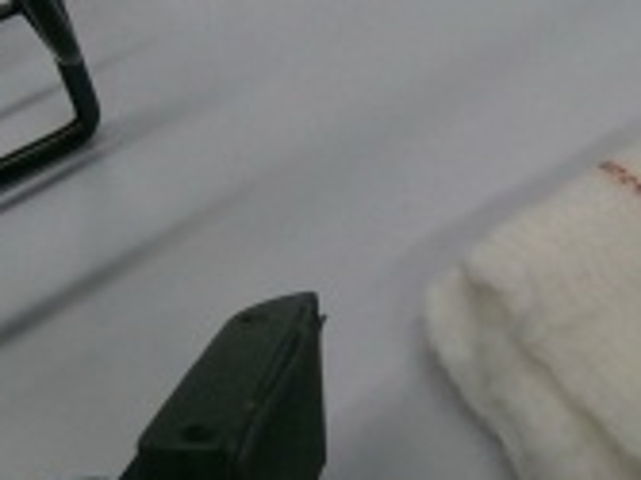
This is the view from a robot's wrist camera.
- Check whether the distance from the camera to the surface at column 474, row 293 exceeds 90 mm. Reply YES or NO.
= YES.
- The surface at column 86, row 263 — depth? (in mm)
= 144
- distance from camera to the surface at column 639, row 266? (in mm)
= 114
- Does the gap between the lens and the surface at column 604, row 209 exceed 60 mm? Reply YES or NO.
= YES.
- The surface at column 370, row 347 is how far from the camera? (in mm)
= 134
- What depth does the camera see the surface at column 343, row 182 at? (in mm)
= 151
